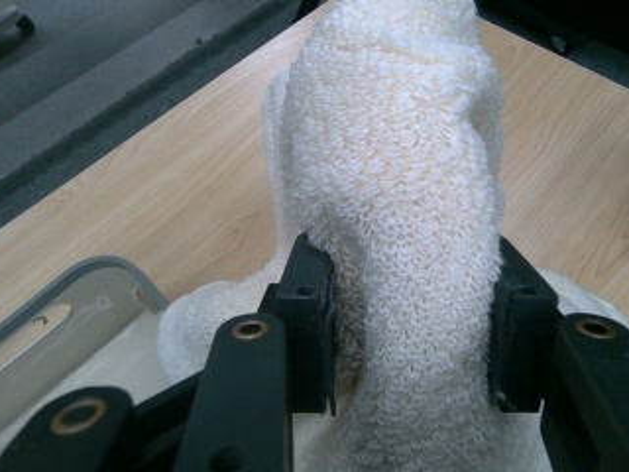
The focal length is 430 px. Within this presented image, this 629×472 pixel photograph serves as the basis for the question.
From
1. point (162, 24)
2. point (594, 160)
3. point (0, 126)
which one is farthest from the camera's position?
point (162, 24)

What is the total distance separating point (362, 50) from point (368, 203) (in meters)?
0.038

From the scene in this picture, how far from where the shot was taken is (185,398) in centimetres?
7.0

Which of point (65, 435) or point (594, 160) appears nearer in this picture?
point (65, 435)

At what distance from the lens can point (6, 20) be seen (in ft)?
5.231

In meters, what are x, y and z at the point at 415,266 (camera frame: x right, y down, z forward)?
(0.020, 0.006, 0.080)

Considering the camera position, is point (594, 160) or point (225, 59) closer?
point (594, 160)

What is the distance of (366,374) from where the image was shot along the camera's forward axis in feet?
0.275

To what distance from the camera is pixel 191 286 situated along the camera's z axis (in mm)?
397

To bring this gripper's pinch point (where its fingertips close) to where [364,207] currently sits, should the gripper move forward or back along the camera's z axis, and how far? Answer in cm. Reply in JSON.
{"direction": "back", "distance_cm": 2.6}

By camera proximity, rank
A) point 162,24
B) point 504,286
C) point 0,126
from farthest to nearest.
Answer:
point 162,24
point 0,126
point 504,286

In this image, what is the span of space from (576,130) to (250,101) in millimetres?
361

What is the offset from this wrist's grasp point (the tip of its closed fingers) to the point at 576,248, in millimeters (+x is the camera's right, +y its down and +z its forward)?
(216, 5, 252)

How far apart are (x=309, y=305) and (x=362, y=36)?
64 mm

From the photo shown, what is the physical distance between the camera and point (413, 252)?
0.266ft

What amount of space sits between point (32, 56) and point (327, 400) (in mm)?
1923

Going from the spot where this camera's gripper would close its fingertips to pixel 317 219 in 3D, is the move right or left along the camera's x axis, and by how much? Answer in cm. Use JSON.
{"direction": "left", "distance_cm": 2.0}

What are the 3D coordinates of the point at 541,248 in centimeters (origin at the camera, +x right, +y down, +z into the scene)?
(20.6, 1.2, 36.8)

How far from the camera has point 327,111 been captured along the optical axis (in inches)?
3.76

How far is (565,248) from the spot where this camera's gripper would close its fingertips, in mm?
326

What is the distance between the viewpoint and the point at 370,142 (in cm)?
8.8

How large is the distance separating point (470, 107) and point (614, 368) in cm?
6.0

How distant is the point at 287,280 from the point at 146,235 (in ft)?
1.256

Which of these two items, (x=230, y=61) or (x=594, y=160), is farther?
(x=230, y=61)

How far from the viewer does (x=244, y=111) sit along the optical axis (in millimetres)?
494

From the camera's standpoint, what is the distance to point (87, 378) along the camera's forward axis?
365mm

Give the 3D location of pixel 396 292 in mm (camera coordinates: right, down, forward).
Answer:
(16, 11, 81)
